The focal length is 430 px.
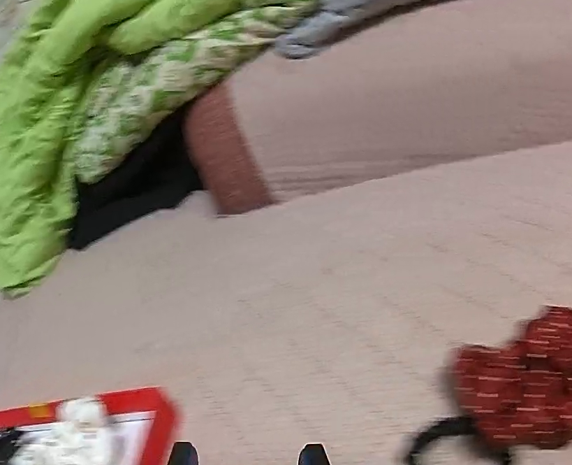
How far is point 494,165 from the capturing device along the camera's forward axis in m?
0.426

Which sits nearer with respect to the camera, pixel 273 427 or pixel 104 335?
pixel 273 427

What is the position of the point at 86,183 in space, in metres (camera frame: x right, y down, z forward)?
(-0.319, -0.094, 0.651)

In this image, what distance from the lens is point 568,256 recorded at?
0.882 feet

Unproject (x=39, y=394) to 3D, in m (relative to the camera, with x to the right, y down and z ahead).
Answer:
(-0.255, 0.155, 0.367)

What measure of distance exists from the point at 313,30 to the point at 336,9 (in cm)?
4.1

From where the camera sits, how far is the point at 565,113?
431 mm

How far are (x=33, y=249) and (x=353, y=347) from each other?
561 millimetres

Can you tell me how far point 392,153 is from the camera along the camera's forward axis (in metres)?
0.507

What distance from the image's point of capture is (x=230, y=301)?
377 millimetres

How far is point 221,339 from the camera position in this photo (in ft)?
1.093

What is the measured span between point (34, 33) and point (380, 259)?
0.703 meters

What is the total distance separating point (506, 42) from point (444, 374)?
0.414m

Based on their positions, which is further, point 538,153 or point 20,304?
point 20,304

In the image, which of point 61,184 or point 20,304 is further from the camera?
point 61,184

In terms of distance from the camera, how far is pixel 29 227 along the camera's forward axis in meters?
0.611

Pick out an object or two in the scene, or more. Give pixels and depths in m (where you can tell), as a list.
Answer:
- black hair band [456, 463]
- red patterned scrunchie [543, 387]: 0.166 m

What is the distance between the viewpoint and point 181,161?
0.636 metres
